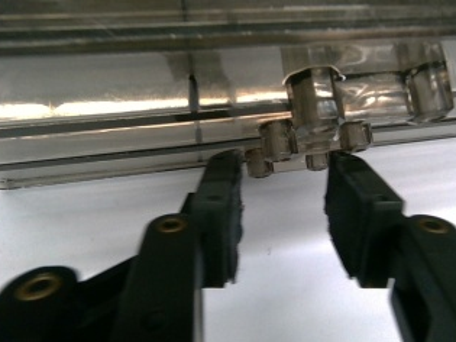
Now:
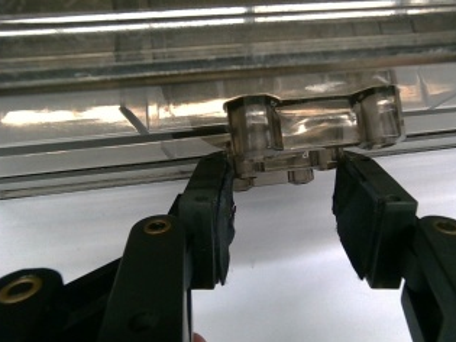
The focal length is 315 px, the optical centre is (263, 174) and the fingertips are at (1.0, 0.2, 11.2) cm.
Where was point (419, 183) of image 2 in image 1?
[424, 171]
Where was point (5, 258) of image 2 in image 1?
[14, 250]
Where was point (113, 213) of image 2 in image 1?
[127, 203]
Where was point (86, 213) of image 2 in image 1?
[99, 203]
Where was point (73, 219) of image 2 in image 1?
[85, 209]
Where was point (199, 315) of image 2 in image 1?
[208, 313]
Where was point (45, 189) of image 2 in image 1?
[57, 177]
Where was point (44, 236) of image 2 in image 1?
[55, 227]
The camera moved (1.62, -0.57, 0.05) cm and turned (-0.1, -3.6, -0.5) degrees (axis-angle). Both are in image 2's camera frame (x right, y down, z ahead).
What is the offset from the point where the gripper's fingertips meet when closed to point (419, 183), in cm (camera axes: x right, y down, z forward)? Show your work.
In image 1: (424, 171)
Lens distortion: small
Corrected for the turn = (424, 171) rotated by (0.1, 3.6, 0.5) degrees = (450, 172)
Parallax in x = 450 - 419 = 31 px
Pixels from centre = 450 - 263 = 187 px
Depth = (focal length × move right - pixels from centre × move ahead) / parallax = (315 × 1.62 - 187 × 0.05) / 31 = (510.3 - 9.35) / 31 = 500.95 / 31 = 16.2 cm
Right of the camera = (x - centre x) × depth / focal length = (419 - 263) × 16.2 / 315 = 8.0 cm
Down from the camera = (y - centre y) × depth / focal length = (183 - 174) × 16.2 / 315 = 0.5 cm
Offset = (right, down, depth) - fingertips = (8.0, 0.5, 16.2) - (1.0, 0.2, 11.2) = (7.0, 0.3, 5.0) cm
Would the fingertips close on that exact spot? no
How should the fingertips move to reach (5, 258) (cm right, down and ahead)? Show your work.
In image 1: (14, 250)
Lens distortion: small
Corrected for the turn = (14, 250) rotated by (0.1, 3.6, 0.5) degrees = (44, 244)
Parallax in x = 44 - 5 = 39 px
Pixels from centre = 44 - 263 = -219 px
Depth = (focal length × move right - pixels from centre × move ahead) / parallax = (315 × 1.62 - (-219) × 0.05) / 39 = (510.3 - (-10.95)) / 39 = 521.25 / 39 = 13.4 cm
Right of the camera = (x - centre x) × depth / focal length = (5 - 263) × 13.4 / 315 = -11.0 cm
Down from the camera = (y - centre y) × depth / focal length = (258 - 174) × 13.4 / 315 = 3.6 cm
Offset = (right, down, depth) - fingertips = (-11.0, 3.6, 13.4) - (1.0, 0.2, 11.2) = (-12.0, 3.4, 2.2) cm
Would the fingertips close on that exact spot? no
